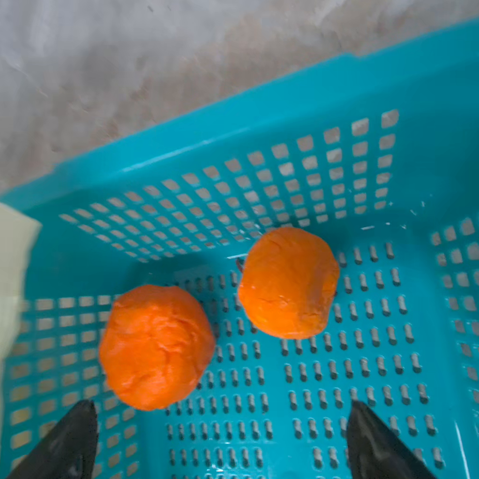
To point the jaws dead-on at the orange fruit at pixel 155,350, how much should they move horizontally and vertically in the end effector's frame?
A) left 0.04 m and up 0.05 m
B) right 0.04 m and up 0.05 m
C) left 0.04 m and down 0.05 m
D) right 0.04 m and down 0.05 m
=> C
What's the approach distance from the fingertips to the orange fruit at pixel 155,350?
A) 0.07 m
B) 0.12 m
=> A
